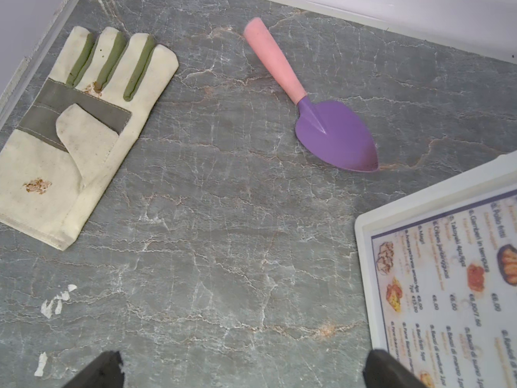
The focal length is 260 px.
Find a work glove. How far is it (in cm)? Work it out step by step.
Location: (41, 187)
Edges: (15, 228), (133, 34)
Span in the image = sqrt((133 - 15)^2 + (228 - 34)^2) = 227 px
Actual span: about 25.4 cm
Distance from the camera = focal length * actual span / span in the image = 260 * 25.4 / 227 = 29.1 cm
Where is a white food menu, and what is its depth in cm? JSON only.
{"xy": [490, 271], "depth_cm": 16.0}
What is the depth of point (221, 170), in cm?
29.6
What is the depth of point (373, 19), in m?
0.352
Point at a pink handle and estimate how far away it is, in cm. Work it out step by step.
Location: (258, 36)
Edges: (249, 22), (300, 99)
Span in the image = sqrt((300 - 249)^2 + (99 - 22)^2) = 92 px
Actual span: about 10.1 cm
Distance from the camera = focal length * actual span / span in the image = 260 * 10.1 / 92 = 28.5 cm
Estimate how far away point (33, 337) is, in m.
0.253
